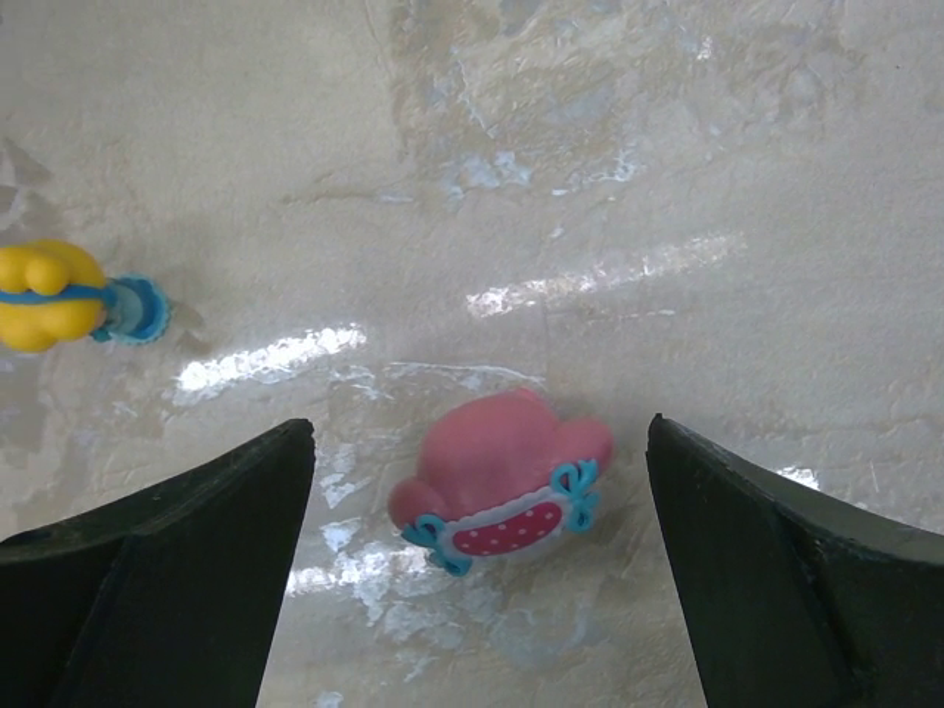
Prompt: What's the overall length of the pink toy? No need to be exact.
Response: roughly 56 millimeters

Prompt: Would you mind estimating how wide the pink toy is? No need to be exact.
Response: roughly 36 millimeters

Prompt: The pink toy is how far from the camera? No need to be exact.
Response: roughly 131 millimeters

